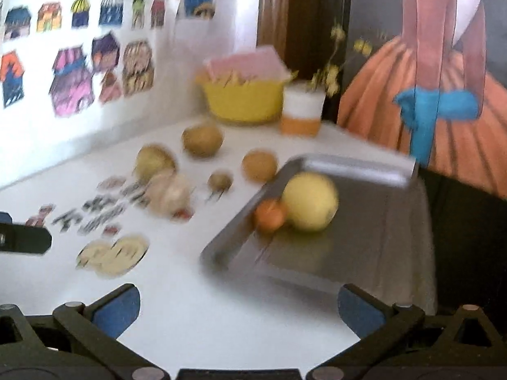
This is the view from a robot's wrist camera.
<question>Calculate the distance from the green-yellow pear near [153, 162] to the metal tray near [366, 242].</question>
<answer>26.2 centimeters</answer>
<question>In this image, is the small orange fruit near [269, 215] narrower than 1.8 centimeters? (yes/no)</question>
<answer>No</answer>
<question>How far back from the lens is the striped pale fruit near [169, 189]?</question>
<answer>32.0 centimeters</answer>
<question>Work out how far the orange-white cup near [301, 110] is from the yellow round fruit near [310, 201].</question>
<answer>31.5 centimeters</answer>
